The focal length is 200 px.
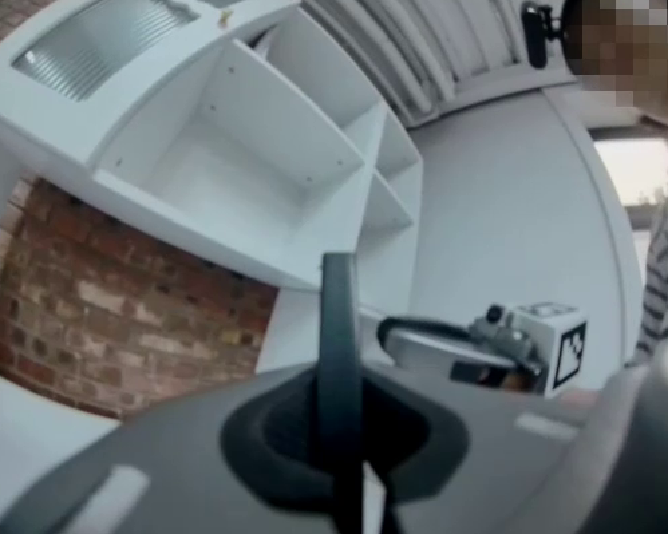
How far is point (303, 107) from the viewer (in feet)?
1.100

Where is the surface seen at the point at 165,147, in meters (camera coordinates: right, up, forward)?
(-0.363, 0.252, 0.317)

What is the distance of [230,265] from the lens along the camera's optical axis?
1.386 feet

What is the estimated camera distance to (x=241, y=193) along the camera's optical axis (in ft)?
1.560

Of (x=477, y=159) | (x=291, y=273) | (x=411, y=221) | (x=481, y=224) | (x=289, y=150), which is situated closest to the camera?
(x=291, y=273)

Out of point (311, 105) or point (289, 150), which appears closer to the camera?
point (311, 105)

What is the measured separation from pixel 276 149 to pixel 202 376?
634 millimetres

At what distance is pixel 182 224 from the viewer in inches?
7.98

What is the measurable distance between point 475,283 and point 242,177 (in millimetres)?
917

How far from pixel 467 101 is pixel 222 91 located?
144.7 cm

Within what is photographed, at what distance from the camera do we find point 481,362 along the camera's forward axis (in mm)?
113

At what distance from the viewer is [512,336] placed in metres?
0.136

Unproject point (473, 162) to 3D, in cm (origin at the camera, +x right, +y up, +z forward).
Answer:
(76.6, 57.0, 89.8)

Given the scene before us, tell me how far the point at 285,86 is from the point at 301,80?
0.339m

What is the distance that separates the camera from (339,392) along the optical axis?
0.237 feet

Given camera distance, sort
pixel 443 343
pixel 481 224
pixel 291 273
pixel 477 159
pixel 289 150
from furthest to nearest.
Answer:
1. pixel 477 159
2. pixel 481 224
3. pixel 289 150
4. pixel 291 273
5. pixel 443 343

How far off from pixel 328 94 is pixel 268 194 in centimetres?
40.6

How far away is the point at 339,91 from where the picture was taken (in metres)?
0.527

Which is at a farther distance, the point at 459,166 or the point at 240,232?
the point at 459,166

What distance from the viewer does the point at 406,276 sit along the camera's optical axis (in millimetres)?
594

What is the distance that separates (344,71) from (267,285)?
0.705 meters

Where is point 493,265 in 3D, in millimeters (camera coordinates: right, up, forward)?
(656, 1, 705)

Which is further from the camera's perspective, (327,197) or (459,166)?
(459,166)
